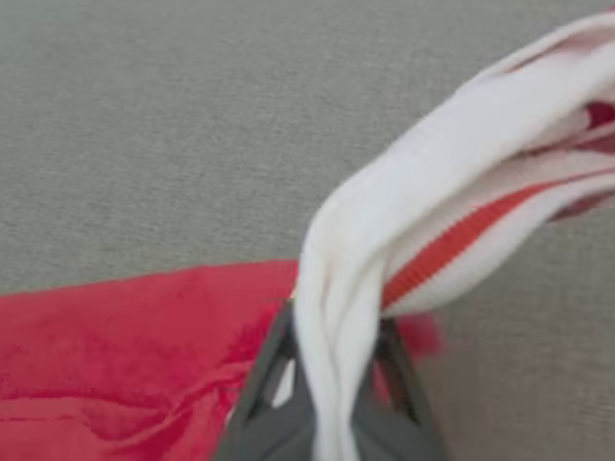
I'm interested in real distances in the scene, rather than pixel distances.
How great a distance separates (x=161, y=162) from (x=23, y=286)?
76 millimetres

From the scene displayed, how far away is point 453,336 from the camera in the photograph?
23.9 cm

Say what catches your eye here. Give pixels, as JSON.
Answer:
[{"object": "white band", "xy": [514, 120]}]

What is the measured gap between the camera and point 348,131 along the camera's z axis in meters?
0.30

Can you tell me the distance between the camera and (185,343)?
0.756 ft

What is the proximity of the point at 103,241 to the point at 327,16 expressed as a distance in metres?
0.16

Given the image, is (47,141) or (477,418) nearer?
(477,418)

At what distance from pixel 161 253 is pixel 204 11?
15.8cm

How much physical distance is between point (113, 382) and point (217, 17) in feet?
0.70

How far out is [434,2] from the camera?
0.34 m

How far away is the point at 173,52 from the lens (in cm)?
35.2

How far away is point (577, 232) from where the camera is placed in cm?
24.8

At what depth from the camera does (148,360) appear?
230 mm

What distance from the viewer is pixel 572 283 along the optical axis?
0.24 meters

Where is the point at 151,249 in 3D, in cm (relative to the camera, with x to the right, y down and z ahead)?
(-6.2, 0.8, 27.9)

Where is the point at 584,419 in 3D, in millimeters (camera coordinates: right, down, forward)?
(87, 59, 213)

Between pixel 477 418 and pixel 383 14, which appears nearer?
pixel 477 418
